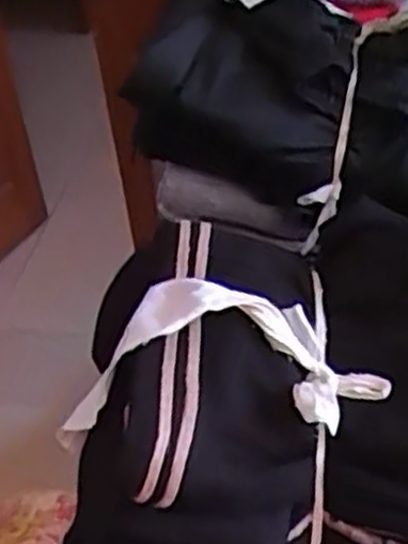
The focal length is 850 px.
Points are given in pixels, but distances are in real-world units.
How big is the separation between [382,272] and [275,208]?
7.48 inches

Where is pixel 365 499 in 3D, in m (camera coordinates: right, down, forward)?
(0.084, 0.118, 0.430)

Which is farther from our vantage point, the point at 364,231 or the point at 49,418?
the point at 49,418

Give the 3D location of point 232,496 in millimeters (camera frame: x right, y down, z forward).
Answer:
(14, 111, 415)

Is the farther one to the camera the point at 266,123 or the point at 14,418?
the point at 14,418

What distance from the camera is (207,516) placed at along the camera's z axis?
409mm

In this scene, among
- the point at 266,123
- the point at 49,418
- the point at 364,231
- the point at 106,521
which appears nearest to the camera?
the point at 106,521

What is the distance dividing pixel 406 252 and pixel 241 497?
18.9cm

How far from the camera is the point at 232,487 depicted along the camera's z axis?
417mm

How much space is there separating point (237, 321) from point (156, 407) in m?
0.078

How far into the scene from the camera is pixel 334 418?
427 millimetres

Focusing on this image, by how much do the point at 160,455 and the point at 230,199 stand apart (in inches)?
13.04

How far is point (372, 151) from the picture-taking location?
2.147ft

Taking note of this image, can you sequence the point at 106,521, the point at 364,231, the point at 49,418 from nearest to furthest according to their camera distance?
the point at 106,521, the point at 364,231, the point at 49,418

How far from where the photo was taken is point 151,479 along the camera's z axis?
0.398 meters

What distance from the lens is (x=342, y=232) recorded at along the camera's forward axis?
1.823ft

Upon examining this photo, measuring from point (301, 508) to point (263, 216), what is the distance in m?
0.304

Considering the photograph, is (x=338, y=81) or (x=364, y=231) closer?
(x=364, y=231)

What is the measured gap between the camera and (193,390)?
426 mm

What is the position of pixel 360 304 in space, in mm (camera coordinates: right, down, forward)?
(91, 18, 491)

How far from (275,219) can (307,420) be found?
275 mm

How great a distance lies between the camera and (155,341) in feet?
1.424

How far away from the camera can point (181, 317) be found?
1.442 feet
